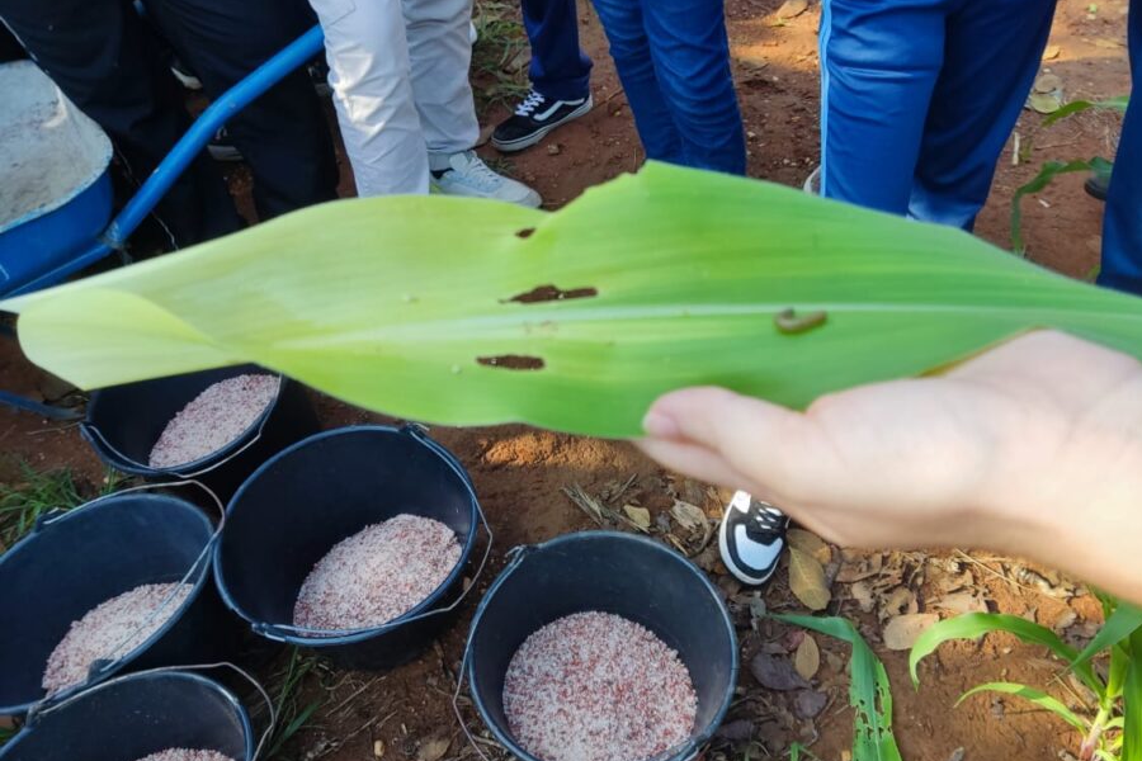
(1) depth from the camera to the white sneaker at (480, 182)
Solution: 1.79 meters
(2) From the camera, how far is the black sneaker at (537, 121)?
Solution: 1.96 meters
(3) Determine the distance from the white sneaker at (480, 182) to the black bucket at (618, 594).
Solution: 0.86 meters
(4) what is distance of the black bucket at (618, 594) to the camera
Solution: 1.26 meters
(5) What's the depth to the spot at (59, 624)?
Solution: 1.31 meters
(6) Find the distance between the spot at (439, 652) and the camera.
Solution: 1.28 meters
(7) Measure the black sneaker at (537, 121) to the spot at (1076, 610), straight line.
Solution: 1.29 meters
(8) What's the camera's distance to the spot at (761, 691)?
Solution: 1.22 meters
